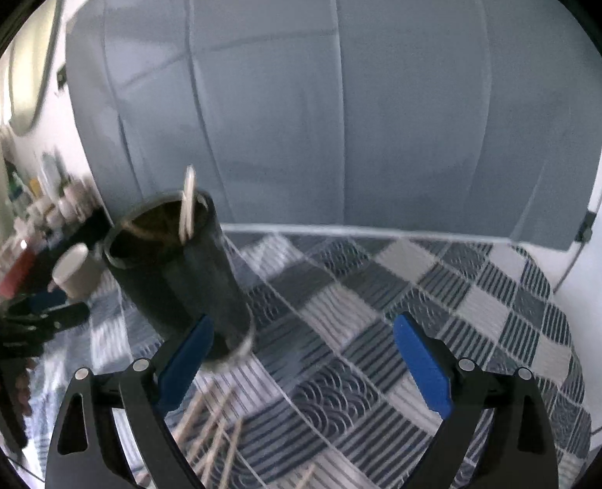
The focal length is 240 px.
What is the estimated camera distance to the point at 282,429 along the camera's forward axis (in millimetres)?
174

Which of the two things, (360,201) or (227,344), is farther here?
(360,201)

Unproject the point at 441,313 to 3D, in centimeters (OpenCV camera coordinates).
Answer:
(18.1, 8.8, 25.9)

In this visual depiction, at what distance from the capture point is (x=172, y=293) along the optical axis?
151 mm

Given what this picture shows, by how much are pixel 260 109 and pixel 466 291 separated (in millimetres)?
386

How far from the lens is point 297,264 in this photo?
0.349 meters

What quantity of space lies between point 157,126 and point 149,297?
32.1 centimetres

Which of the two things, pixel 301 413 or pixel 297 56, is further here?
pixel 297 56

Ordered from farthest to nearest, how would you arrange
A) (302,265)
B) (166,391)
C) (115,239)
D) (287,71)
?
(302,265) > (287,71) > (115,239) > (166,391)

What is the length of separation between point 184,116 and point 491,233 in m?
0.562

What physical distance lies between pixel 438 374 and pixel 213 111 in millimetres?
374

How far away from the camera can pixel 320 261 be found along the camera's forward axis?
0.351 metres

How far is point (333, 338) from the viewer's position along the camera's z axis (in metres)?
0.252

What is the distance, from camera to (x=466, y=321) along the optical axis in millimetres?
243

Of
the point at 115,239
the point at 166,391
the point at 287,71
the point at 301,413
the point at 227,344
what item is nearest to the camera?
the point at 166,391

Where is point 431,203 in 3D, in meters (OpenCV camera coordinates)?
(0.206, -0.066, 0.333)

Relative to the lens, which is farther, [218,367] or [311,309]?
[311,309]

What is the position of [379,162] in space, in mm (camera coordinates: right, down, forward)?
(111, -116, 310)

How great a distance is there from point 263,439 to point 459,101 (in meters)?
0.453

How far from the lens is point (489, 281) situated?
0.284 metres

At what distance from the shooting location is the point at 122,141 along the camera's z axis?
1.112 feet

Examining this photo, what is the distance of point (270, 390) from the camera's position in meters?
0.208

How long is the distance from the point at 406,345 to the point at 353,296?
0.207 m
